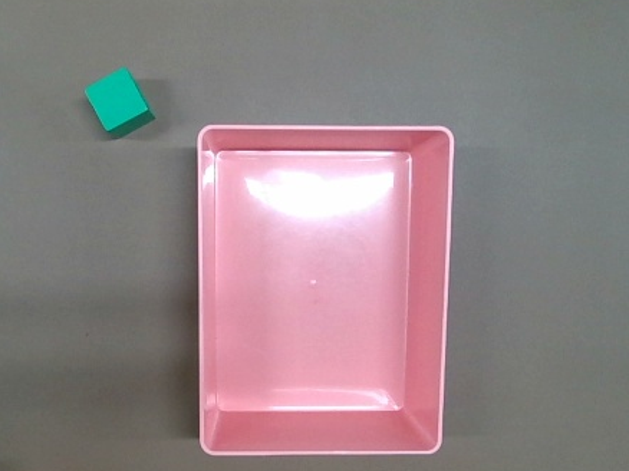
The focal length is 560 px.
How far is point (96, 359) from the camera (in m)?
0.638
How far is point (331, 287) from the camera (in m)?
0.629
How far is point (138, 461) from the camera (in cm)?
65.1
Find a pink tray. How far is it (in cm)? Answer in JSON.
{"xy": [437, 296], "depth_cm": 55.3}
